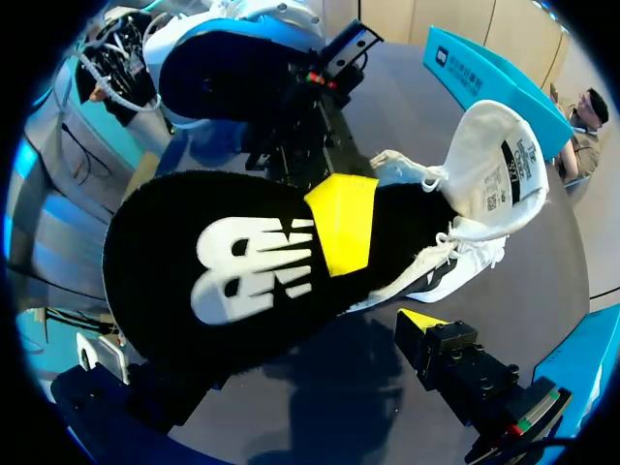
the surface at (313, 149) distance from lens: 7.9 centimeters
the surface at (324, 177) z distance from camera: 7.3 centimeters
farther from viewpoint the surface at (472, 191) vs the surface at (409, 109): the surface at (409, 109)
direct distance the surface at (472, 191)–the surface at (402, 179): 4.8 centimeters
